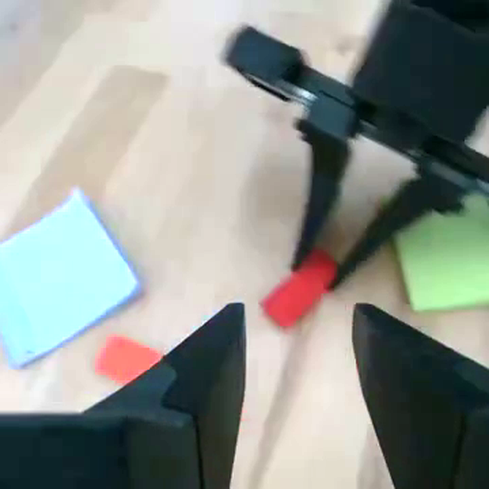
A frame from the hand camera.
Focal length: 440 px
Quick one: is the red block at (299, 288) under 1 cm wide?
no
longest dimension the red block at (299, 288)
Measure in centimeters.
4.8 cm
